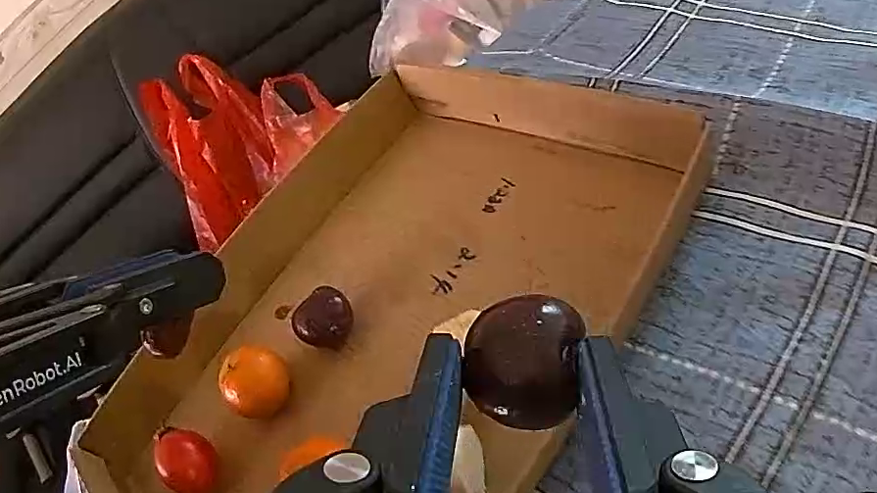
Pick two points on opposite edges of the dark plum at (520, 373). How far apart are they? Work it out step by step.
Actual size ~ 2.8 cm
Edge pixels: (517, 429), (526, 294)
Size in pixels = sqrt((526 - 517)**2 + (429 - 294)**2) = 135 px
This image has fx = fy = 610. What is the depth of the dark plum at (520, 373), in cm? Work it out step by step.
Depth = focal length * actual size / size in pixels = 610 * 2.8 / 135 = 12.7 cm
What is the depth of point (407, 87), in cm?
36.8
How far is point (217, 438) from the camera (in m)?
0.259
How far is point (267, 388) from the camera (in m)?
0.247
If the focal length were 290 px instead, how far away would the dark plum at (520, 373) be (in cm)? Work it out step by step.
Depth = focal length * actual size / size in pixels = 290 * 2.8 / 135 = 6.0 cm
